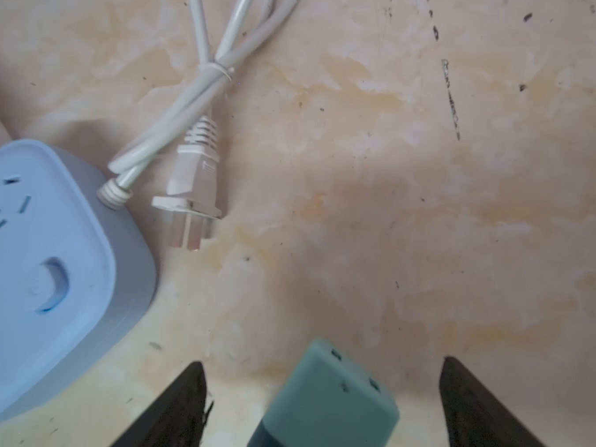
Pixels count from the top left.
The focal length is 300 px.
sideways and up-down fingertip shift to the teal plug at x=321, y=435 (meters; positive means left and down) ... -0.002, 0.028
the teal plug at x=321, y=435 depth value (meters) ... 0.107
